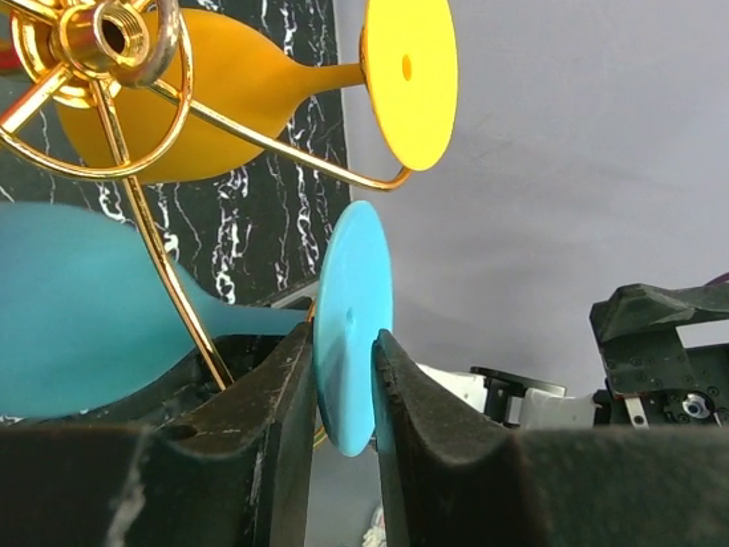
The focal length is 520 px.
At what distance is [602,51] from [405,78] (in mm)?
509

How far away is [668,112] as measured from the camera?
574mm

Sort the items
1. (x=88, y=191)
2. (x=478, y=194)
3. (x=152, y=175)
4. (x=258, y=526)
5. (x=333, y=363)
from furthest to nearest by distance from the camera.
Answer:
1. (x=478, y=194)
2. (x=88, y=191)
3. (x=152, y=175)
4. (x=333, y=363)
5. (x=258, y=526)

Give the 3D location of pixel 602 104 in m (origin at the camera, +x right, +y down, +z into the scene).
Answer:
(0.277, -0.197, 0.607)

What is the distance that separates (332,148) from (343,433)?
623 millimetres

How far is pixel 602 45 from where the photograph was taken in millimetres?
588

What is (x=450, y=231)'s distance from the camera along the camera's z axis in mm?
764

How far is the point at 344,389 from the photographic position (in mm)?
151

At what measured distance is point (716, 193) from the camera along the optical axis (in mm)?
577

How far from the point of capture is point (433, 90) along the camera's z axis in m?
0.20

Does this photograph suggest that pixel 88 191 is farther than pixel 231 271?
No

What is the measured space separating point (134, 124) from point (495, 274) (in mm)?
610

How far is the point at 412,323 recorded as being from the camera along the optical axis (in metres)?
0.86

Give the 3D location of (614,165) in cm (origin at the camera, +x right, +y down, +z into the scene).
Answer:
(29.7, -12.9, 62.1)

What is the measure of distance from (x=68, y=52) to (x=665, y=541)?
4.61 inches

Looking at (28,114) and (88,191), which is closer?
(28,114)

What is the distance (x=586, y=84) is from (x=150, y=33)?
618 mm

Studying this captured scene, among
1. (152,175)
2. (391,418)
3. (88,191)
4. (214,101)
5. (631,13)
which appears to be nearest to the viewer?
(391,418)

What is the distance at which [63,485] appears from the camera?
31 millimetres

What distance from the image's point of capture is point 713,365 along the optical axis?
13.05 inches

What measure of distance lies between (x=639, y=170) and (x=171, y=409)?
0.58 meters

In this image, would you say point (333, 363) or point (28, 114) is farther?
point (333, 363)

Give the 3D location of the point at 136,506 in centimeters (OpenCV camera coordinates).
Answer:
(-1.7, 1.7, 3.7)
